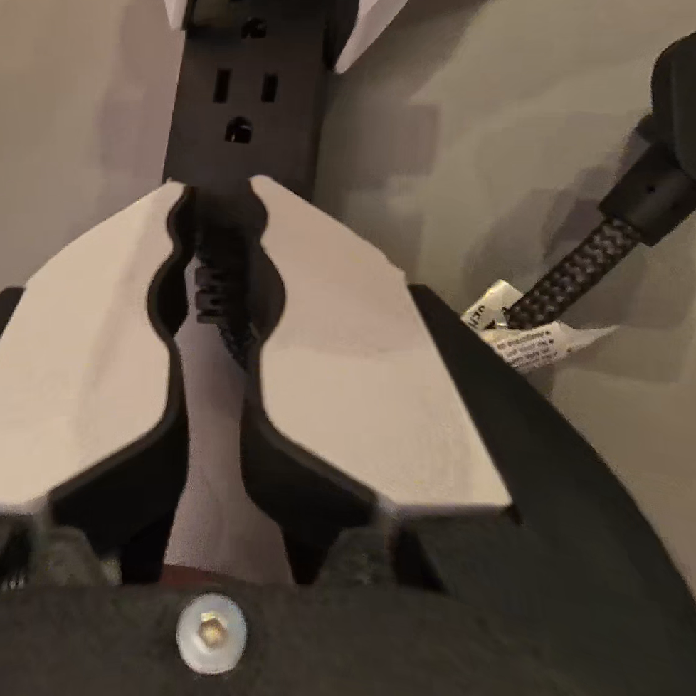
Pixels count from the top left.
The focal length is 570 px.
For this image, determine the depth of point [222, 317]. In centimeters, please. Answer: 14.8 centimeters from the camera.
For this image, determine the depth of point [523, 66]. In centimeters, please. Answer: 16.9 centimeters from the camera.
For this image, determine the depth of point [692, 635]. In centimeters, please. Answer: 6.7 centimeters from the camera.
